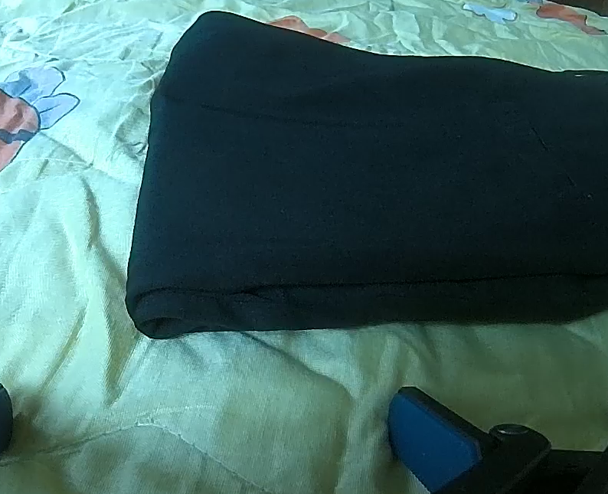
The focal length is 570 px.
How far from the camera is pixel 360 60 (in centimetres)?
28.9

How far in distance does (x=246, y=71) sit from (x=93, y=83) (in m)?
0.09

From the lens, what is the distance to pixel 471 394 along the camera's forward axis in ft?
0.51

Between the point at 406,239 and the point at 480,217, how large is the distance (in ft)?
0.11

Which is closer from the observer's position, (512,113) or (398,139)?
(398,139)

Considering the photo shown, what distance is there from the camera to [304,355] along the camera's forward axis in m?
0.16

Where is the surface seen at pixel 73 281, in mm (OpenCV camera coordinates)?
(-72, 11, 170)

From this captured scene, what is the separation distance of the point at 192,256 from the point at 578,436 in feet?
0.41

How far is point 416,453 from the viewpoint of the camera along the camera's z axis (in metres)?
0.12

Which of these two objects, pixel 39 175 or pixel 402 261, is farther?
pixel 39 175

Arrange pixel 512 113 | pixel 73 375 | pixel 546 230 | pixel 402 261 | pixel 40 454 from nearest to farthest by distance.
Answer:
pixel 40 454 → pixel 73 375 → pixel 402 261 → pixel 546 230 → pixel 512 113

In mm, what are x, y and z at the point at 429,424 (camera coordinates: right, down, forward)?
(28, 38, 118)

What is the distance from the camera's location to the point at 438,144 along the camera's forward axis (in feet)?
0.75

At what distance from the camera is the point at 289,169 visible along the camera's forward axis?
0.653 feet

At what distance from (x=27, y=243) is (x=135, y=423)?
3.43 inches

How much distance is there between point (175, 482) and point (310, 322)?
2.39 inches

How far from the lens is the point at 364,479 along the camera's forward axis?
12.9 centimetres

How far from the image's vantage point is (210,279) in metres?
0.15

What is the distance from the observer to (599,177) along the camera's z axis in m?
0.23

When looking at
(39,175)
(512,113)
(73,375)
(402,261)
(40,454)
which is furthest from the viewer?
(512,113)

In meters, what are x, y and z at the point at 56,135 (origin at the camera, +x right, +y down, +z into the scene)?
(-0.114, -0.053, 0.245)

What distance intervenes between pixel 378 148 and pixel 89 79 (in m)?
0.18

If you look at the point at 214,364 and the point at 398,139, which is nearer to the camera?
the point at 214,364
